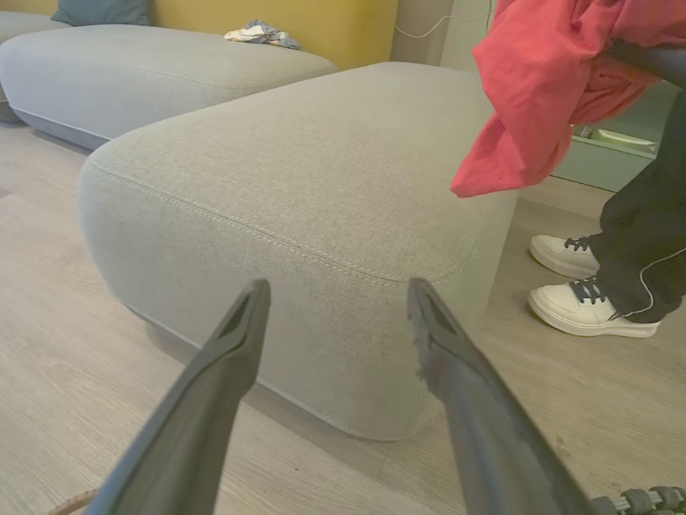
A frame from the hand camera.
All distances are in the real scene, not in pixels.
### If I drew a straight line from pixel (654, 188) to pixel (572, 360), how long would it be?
361 mm

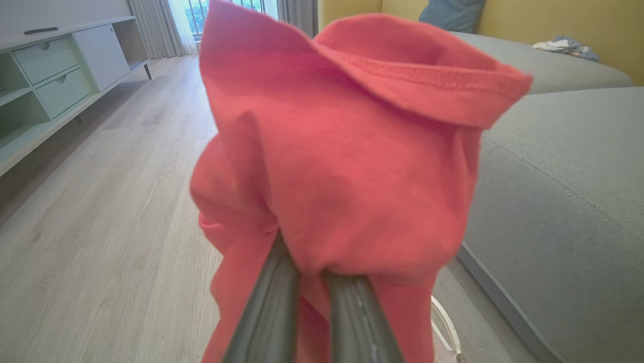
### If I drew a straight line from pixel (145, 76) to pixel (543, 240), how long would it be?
2981 mm

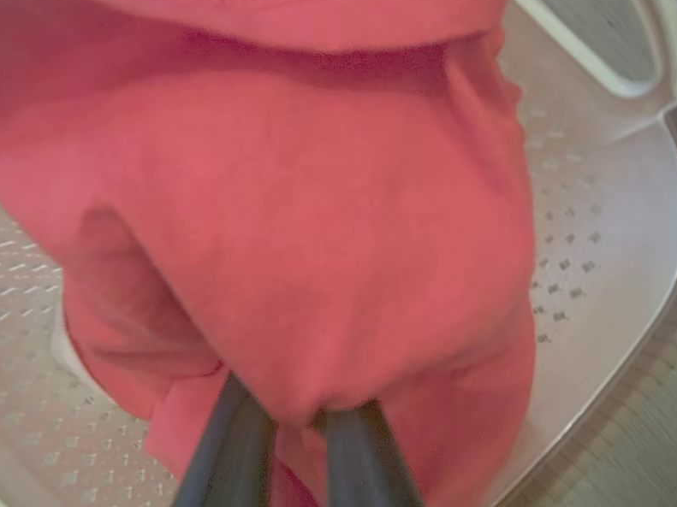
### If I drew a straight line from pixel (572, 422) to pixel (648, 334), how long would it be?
45 mm

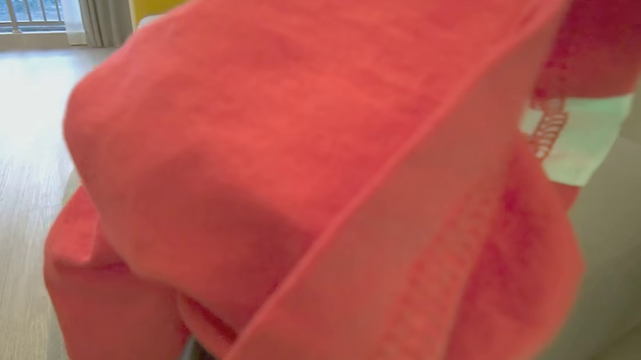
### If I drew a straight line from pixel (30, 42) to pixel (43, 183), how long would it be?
2797 mm

